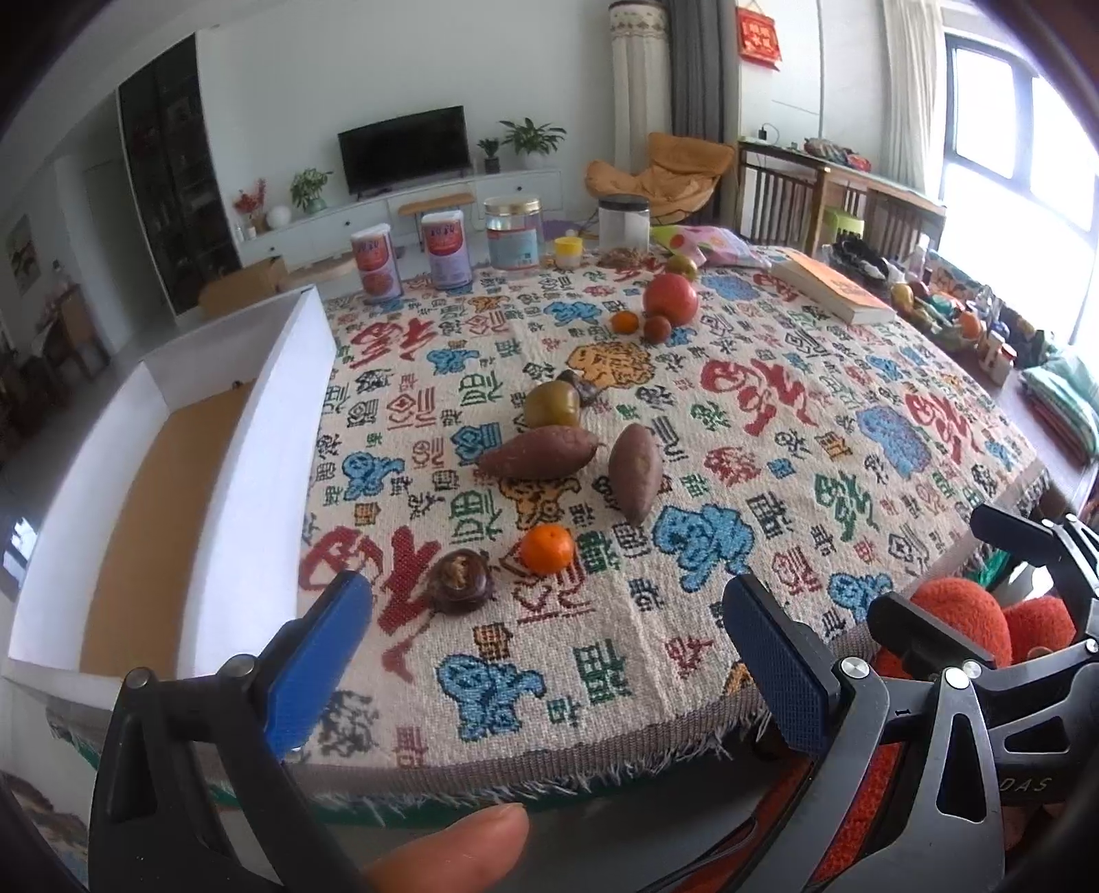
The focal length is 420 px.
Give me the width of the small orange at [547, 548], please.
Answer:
3.6 centimetres
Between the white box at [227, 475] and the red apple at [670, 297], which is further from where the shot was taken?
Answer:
the red apple
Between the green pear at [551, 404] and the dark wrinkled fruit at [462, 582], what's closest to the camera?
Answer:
the dark wrinkled fruit
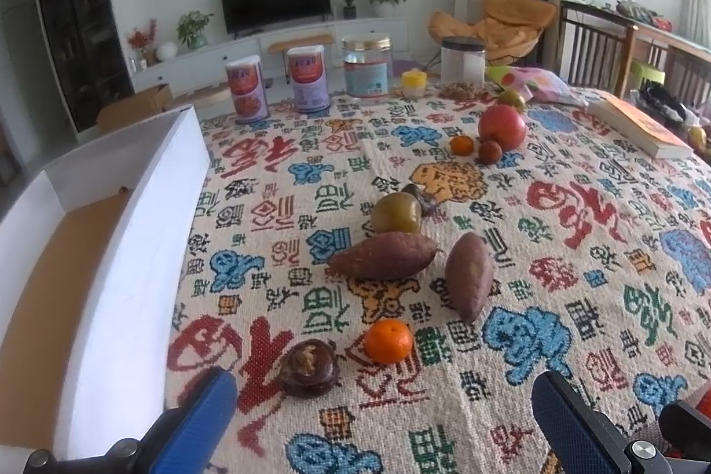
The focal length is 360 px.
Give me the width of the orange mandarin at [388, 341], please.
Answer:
3.5 centimetres
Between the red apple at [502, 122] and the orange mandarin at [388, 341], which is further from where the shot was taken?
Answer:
the red apple
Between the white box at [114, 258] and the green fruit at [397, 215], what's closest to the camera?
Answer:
the white box
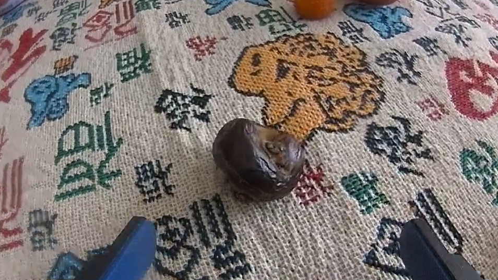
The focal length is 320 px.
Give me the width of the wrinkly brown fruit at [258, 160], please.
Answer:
3.9 centimetres
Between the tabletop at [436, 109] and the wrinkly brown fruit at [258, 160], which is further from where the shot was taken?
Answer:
the tabletop
